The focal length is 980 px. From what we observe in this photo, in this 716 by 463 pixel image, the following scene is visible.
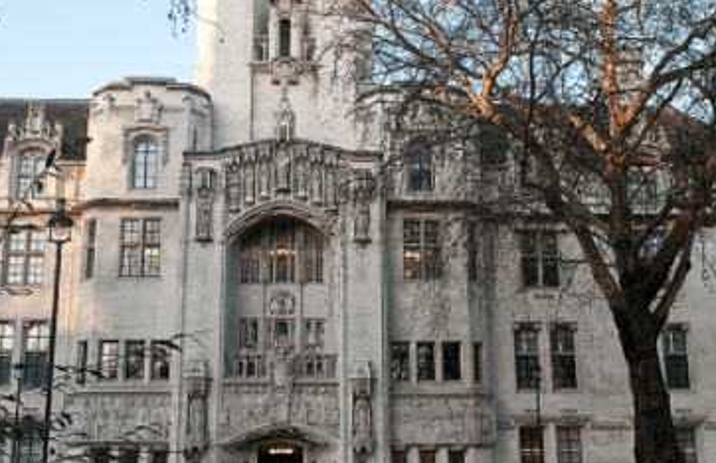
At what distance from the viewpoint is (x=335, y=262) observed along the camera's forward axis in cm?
3393

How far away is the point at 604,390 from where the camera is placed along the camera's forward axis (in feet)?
116

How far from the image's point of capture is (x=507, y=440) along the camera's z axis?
114 feet

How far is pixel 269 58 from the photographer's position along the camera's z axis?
37498 millimetres

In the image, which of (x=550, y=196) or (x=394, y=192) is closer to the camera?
(x=550, y=196)

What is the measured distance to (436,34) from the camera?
2149 centimetres

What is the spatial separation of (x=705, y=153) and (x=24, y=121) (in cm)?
2950

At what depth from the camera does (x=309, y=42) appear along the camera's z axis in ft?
124

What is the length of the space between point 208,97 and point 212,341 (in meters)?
9.84

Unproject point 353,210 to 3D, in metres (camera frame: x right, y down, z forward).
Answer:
(-0.18, -0.72, 33.76)

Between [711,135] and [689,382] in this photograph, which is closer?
[711,135]

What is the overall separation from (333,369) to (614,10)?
55.2 ft

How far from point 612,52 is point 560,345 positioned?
17.9m

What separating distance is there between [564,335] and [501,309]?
8.14ft

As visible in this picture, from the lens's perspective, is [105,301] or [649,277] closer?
[649,277]

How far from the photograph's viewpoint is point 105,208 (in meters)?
34.7

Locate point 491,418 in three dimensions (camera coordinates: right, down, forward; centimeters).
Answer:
(452, 634, 3371)

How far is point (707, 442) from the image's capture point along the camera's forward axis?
3524 centimetres

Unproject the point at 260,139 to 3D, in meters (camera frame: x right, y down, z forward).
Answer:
(-3.56, -3.34, 35.33)

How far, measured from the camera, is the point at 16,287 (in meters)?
35.7

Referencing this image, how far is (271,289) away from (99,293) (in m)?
6.00
